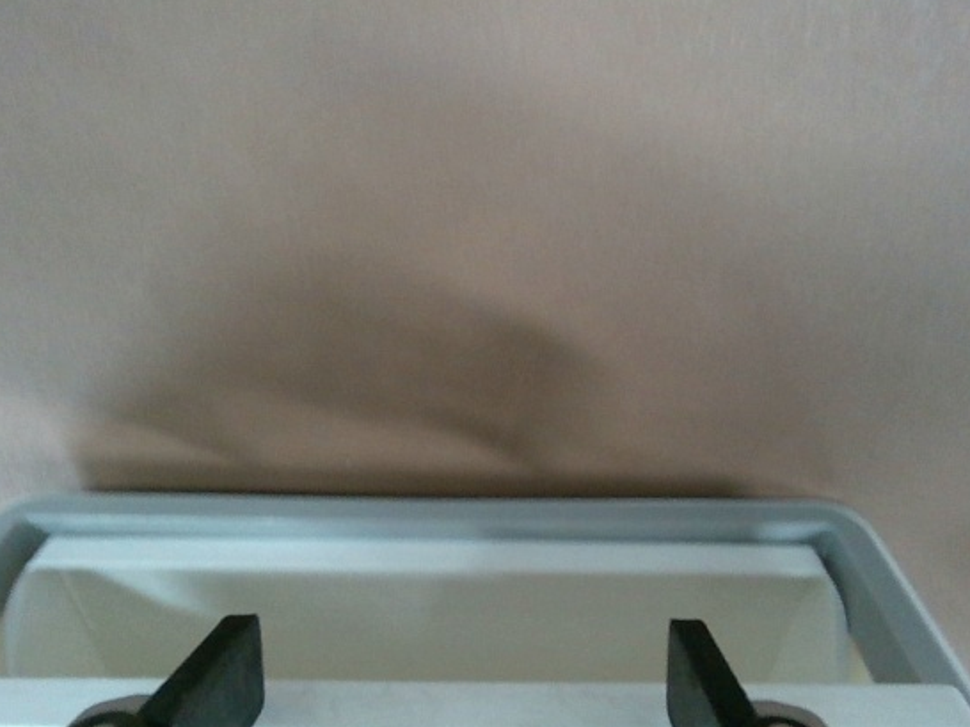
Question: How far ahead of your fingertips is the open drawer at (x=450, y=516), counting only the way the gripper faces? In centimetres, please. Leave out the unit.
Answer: 6

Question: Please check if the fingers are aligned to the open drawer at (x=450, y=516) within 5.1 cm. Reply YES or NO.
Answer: YES

